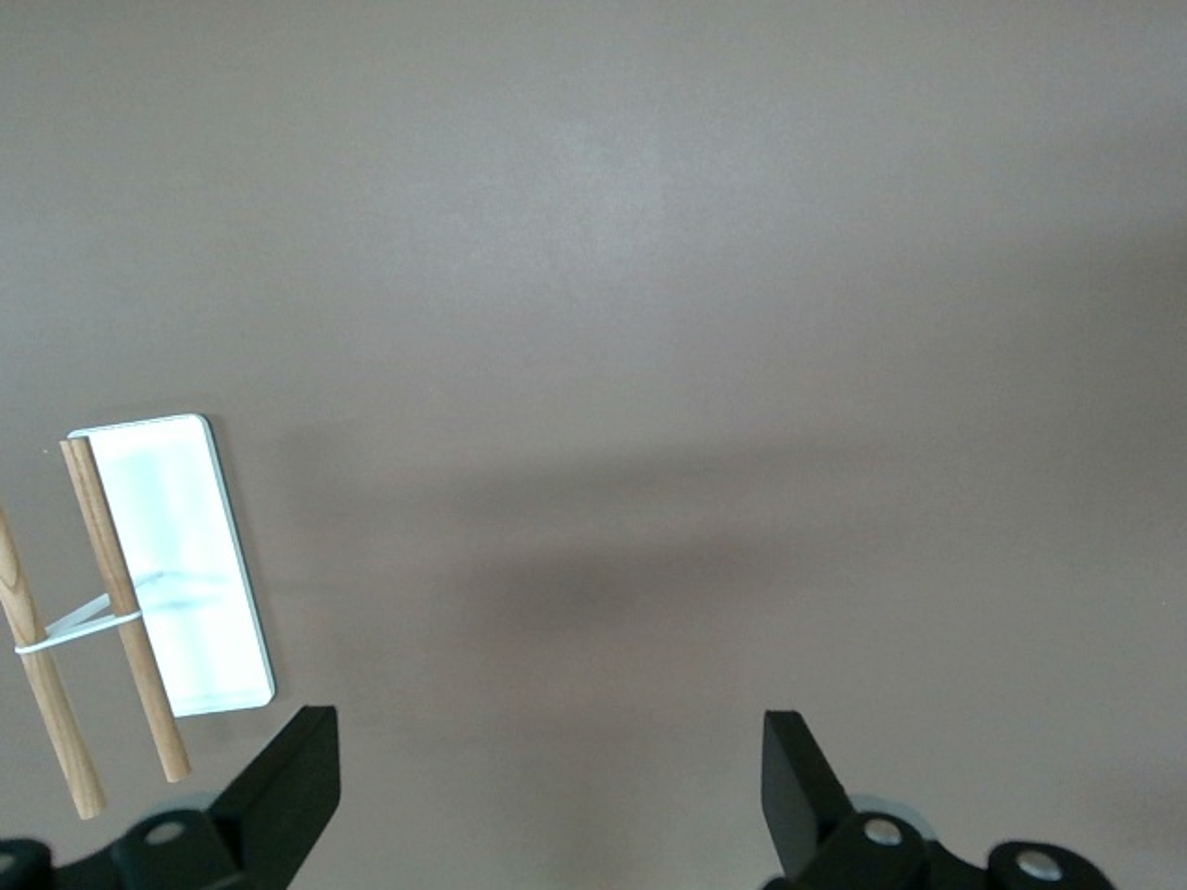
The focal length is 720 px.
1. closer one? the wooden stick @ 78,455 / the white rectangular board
wooden stick
